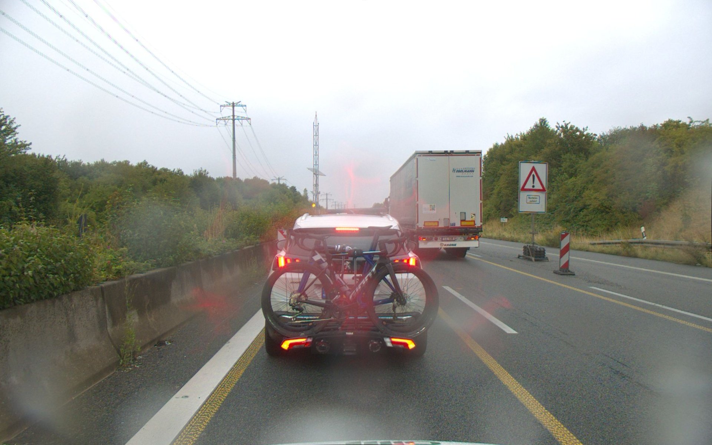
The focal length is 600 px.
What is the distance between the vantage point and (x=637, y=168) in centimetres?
3978

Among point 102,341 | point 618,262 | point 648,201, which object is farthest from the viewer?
point 648,201

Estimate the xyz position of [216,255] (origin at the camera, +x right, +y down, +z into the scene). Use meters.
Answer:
(-2.82, 0.68, 11.58)

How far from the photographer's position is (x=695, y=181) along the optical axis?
3687 centimetres

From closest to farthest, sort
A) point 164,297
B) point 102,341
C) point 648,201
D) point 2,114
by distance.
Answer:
1. point 102,341
2. point 164,297
3. point 648,201
4. point 2,114

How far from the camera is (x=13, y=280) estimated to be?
14.7 feet

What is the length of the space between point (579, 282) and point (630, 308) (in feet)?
15.3

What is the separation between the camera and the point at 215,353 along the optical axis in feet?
22.5

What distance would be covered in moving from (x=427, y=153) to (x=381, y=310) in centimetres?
1709

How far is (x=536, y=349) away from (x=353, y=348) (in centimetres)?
289

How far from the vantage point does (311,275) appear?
5.75m

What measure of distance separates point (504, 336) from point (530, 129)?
62.8 m

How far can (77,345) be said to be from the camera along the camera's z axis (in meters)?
5.43

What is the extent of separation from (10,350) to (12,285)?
17.9 inches

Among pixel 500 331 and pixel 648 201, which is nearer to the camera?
pixel 500 331

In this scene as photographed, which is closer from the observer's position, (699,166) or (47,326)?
(47,326)

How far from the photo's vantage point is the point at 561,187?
50337 mm

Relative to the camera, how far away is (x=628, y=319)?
9497 mm

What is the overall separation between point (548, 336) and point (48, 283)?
19.6 feet

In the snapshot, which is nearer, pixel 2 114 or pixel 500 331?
pixel 500 331

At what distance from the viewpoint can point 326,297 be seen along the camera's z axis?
6063 millimetres

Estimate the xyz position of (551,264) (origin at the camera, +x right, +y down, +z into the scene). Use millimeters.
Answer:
(6831, 1556, 21533)

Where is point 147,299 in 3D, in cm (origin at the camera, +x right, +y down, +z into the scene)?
(-266, 95, 740)
